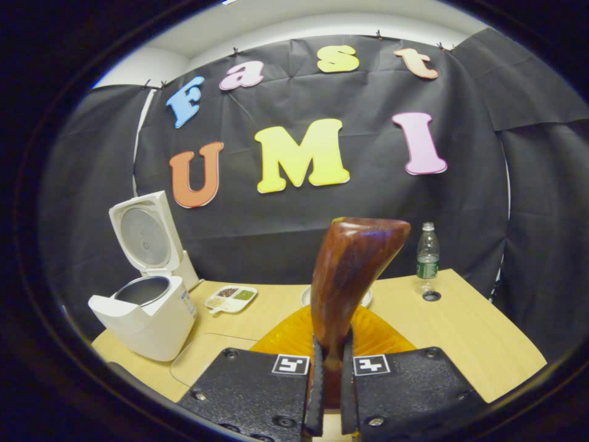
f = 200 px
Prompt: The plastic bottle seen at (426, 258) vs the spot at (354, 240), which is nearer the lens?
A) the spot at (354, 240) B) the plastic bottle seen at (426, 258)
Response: A

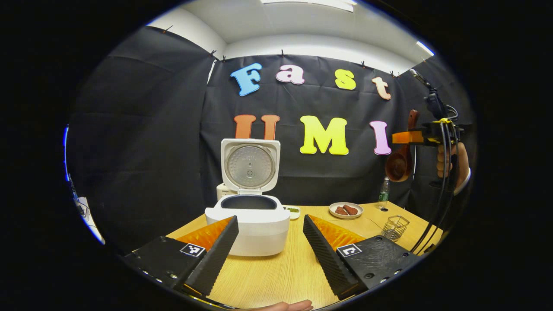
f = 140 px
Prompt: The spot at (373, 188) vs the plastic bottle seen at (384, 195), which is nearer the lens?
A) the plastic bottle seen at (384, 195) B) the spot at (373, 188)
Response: A

